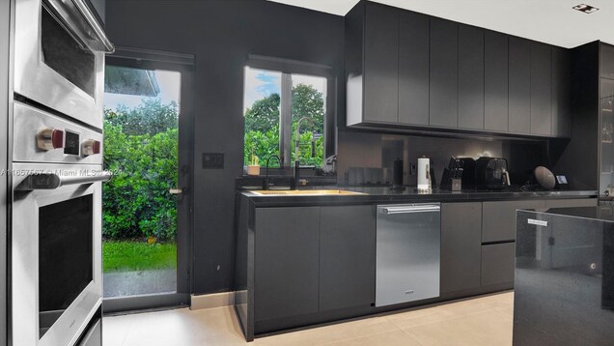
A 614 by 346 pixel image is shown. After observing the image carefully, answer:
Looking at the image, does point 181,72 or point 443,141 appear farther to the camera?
point 443,141

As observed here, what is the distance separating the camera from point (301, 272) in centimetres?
210

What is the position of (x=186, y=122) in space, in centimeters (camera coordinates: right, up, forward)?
(-94, 40, 255)

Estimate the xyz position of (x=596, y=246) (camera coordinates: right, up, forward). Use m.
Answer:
(1.00, -0.25, 1.11)

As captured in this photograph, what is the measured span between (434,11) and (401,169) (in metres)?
1.43

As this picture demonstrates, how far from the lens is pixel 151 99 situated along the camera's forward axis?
2476 mm

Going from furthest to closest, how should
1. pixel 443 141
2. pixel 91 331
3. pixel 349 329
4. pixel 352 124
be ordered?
pixel 443 141, pixel 352 124, pixel 349 329, pixel 91 331

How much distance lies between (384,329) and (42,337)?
1.95 metres

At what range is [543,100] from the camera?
138 inches

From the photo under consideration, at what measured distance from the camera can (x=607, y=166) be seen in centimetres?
360

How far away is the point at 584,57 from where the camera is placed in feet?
11.8

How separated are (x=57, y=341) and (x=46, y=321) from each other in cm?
8

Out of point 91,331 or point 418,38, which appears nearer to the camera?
point 91,331

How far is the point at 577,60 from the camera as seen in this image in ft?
12.0

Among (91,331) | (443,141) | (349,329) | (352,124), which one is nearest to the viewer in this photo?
(91,331)

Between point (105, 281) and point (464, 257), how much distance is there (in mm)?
2769

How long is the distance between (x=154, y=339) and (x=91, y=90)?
1.63 metres

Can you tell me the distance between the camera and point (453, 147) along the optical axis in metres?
3.42

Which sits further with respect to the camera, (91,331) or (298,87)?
(298,87)

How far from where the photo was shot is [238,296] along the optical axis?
2.30m

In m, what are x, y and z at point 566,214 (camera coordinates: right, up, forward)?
(1.00, -0.16, 1.24)

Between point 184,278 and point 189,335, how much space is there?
565mm

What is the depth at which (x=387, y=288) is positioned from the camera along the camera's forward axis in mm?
2332
